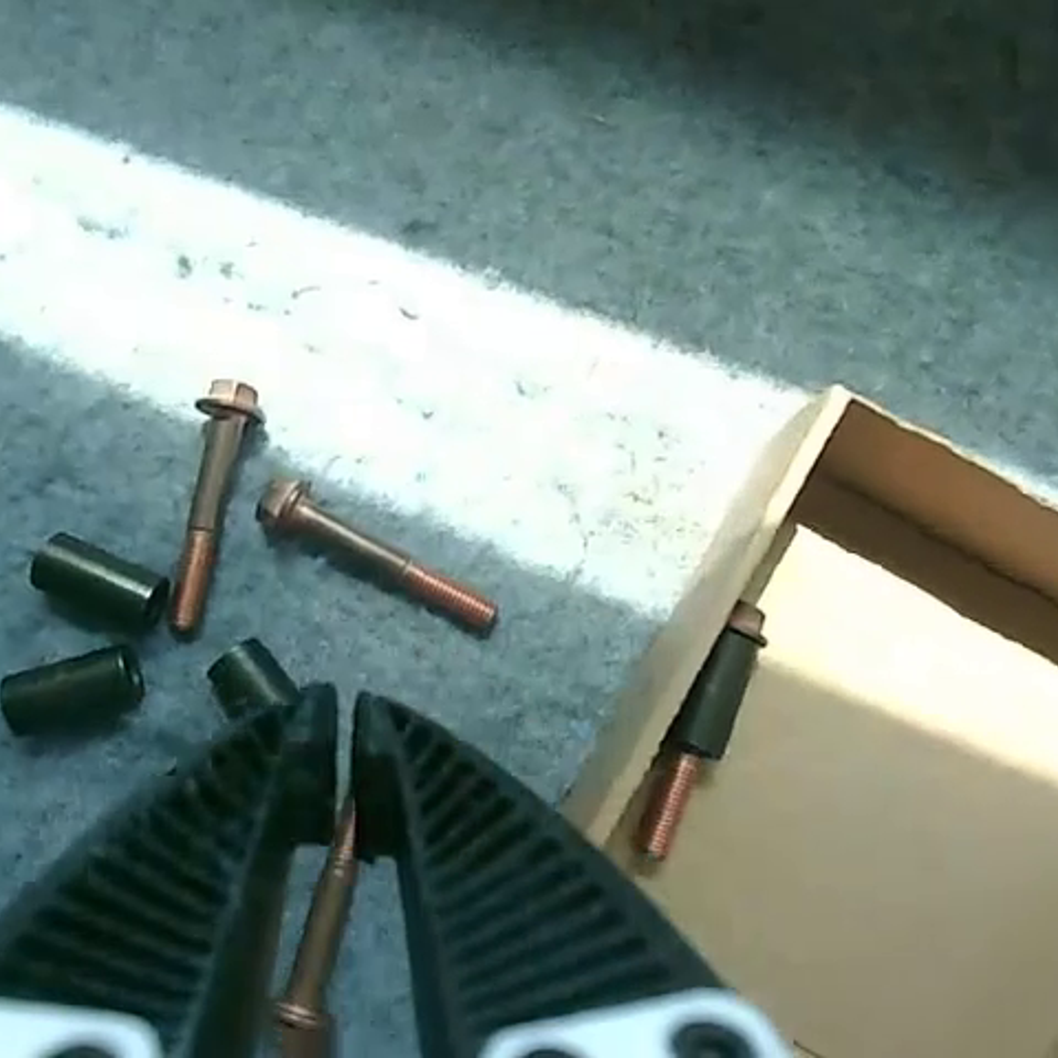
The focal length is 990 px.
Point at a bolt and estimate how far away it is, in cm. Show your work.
Pixel: (287, 512)
Edge pixels: (263, 495), (496, 609)
Size in pixels = √((496 − 263)² + (609 − 495)²) = 259 px
True size ≈ 7.4 cm
Distance = focal length × true size / size in pixels = 990 × 7.4 / 259 = 28.3 cm
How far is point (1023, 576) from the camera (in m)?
0.29
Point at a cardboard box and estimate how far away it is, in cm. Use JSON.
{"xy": [880, 865], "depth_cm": 27.6}
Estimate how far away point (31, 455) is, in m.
0.30
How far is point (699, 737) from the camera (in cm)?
26.6
